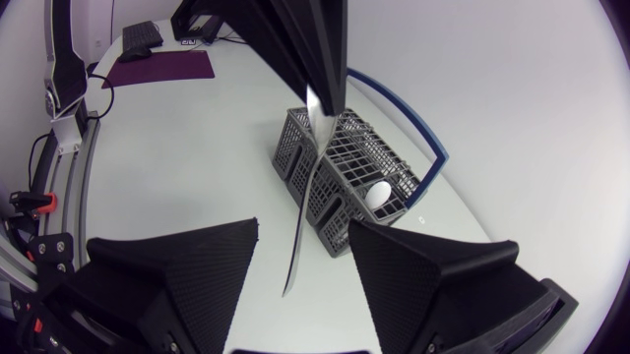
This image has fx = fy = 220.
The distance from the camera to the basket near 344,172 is 27.7 centimeters.
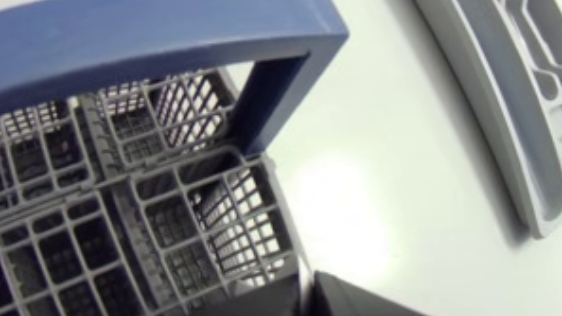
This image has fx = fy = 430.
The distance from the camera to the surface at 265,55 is 8.9 centimeters.
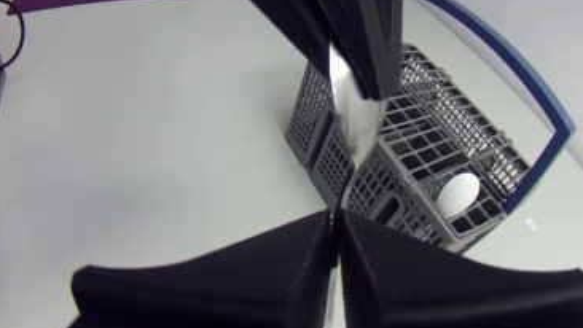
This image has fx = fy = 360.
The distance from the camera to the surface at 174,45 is 47.7 centimeters.
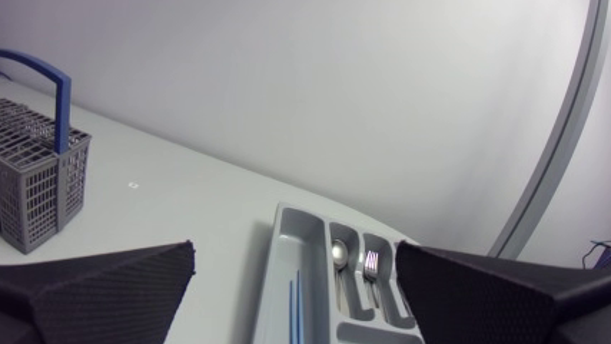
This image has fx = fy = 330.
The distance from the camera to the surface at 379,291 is 50.6 centimeters.
